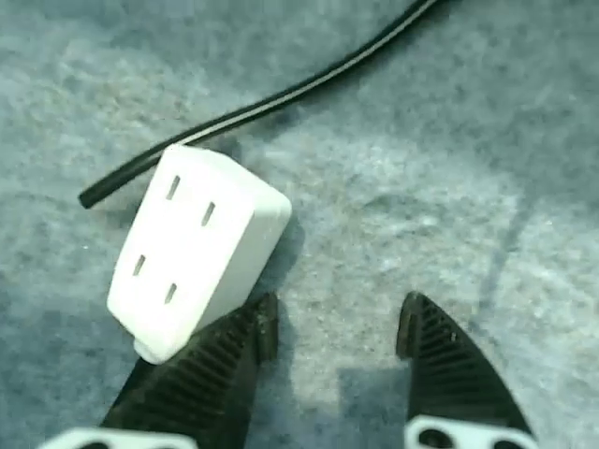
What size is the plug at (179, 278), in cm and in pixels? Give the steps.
Real size ≈ 5.4 cm
Edges: (141, 356), (237, 164)
Size in the image = sqrt((237 - 141)^2 + (356 - 164)^2) = 215 px
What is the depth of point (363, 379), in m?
0.125
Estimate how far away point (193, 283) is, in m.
0.098
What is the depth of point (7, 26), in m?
0.115
